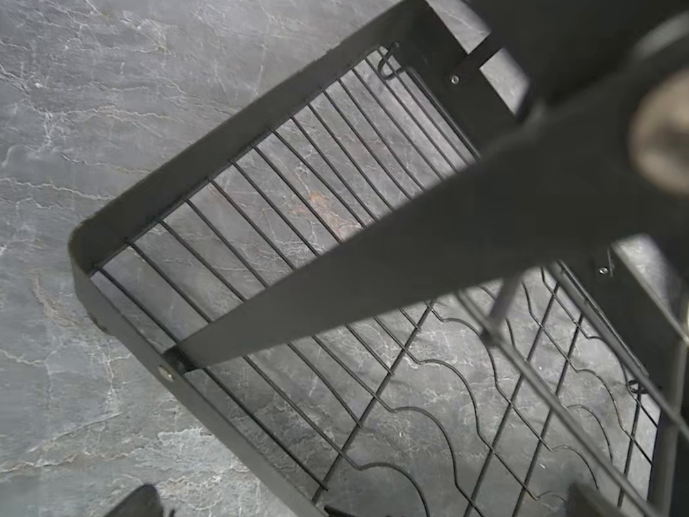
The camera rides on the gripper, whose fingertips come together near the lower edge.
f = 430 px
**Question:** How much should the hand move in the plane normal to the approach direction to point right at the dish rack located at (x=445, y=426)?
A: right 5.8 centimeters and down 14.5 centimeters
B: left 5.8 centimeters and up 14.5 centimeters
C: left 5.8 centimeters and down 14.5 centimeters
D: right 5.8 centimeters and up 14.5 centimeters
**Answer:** A

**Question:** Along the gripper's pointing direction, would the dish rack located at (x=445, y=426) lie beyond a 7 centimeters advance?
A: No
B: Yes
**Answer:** B

